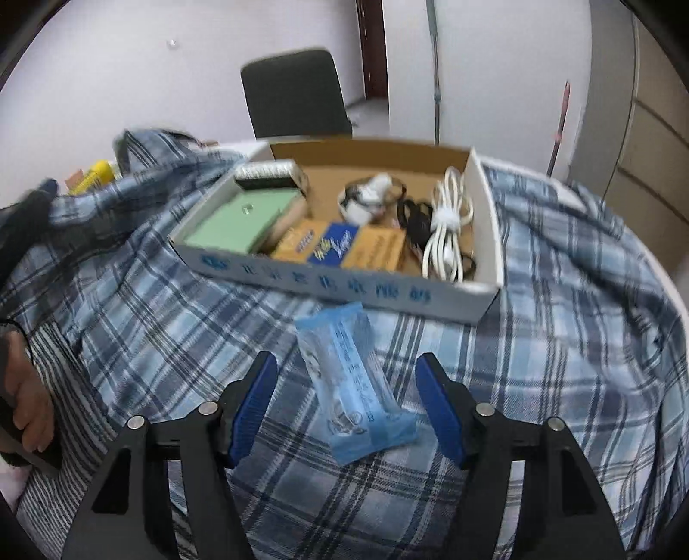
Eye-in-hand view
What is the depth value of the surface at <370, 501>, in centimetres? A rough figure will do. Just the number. 10
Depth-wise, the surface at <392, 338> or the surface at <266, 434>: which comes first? surface at <266, 434>
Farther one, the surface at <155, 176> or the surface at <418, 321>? surface at <155, 176>
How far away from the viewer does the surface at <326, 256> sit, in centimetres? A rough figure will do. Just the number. 18
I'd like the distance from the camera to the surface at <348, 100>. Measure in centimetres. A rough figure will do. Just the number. 288
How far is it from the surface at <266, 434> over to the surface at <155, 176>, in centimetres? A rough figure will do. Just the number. 31
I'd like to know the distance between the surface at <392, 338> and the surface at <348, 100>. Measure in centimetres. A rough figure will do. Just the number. 371
